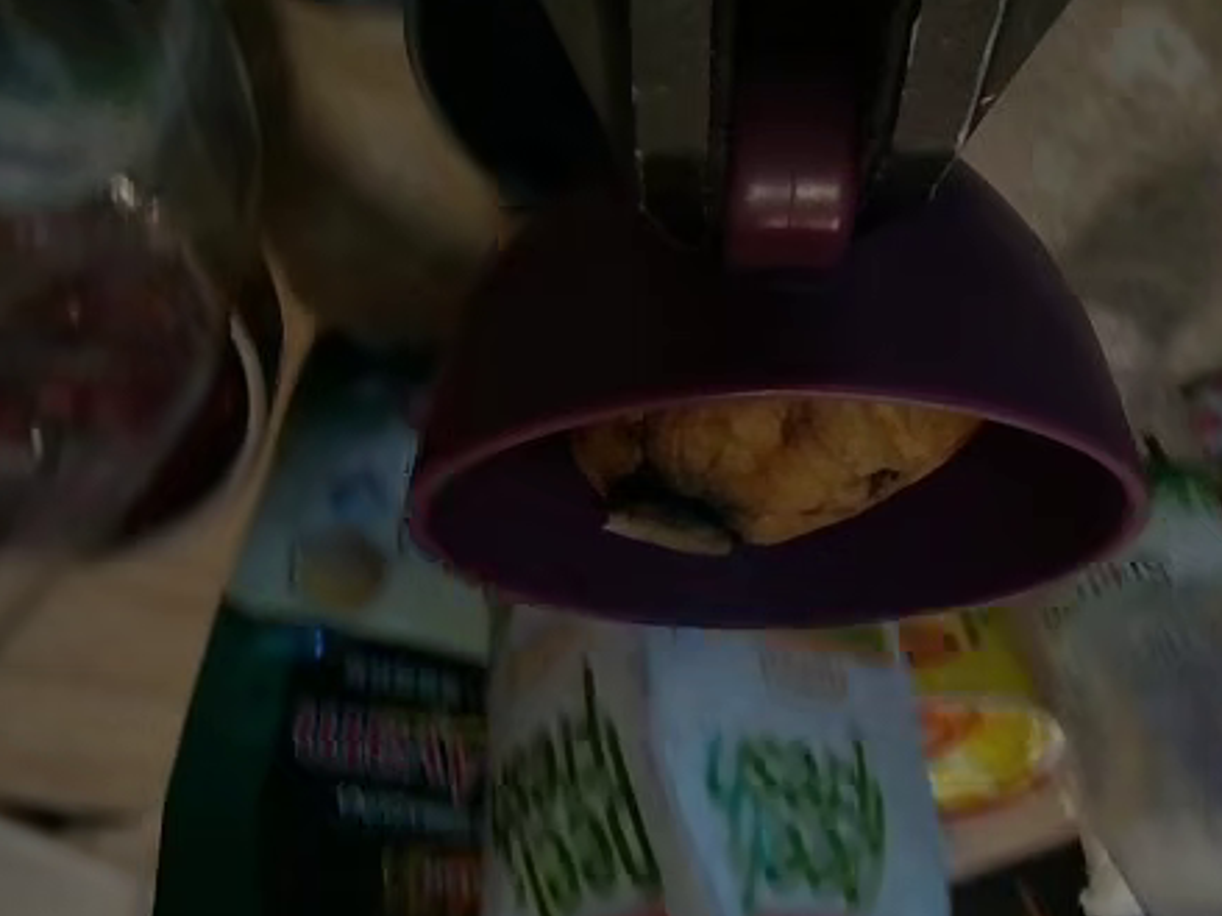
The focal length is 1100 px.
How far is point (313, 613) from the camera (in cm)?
28.1
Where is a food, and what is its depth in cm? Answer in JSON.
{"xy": [711, 477], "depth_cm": 15.7}
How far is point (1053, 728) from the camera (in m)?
0.330
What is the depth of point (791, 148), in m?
0.081
